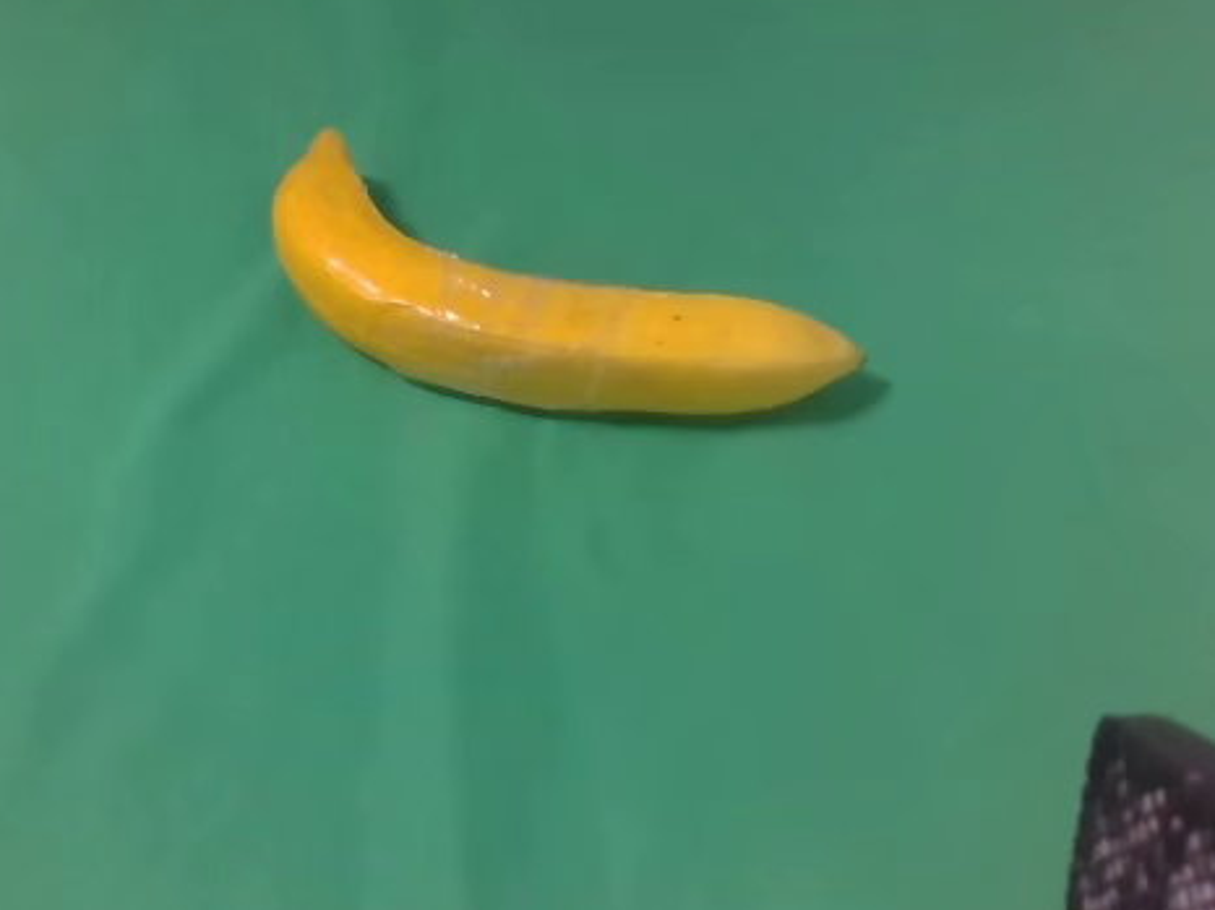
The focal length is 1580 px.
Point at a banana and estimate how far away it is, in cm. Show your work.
Location: (468, 327)
Edge pixels: (273, 215), (766, 409)
Span in the image = √((766 - 273)² + (409 - 215)²) = 530 px
Physical span ≈ 15.6 cm
Depth = focal length × physical span / span in the image = 1580 × 15.6 / 530 = 46.5 cm
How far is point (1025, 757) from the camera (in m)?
0.39
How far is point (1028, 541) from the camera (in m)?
0.43
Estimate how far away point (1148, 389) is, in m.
0.46
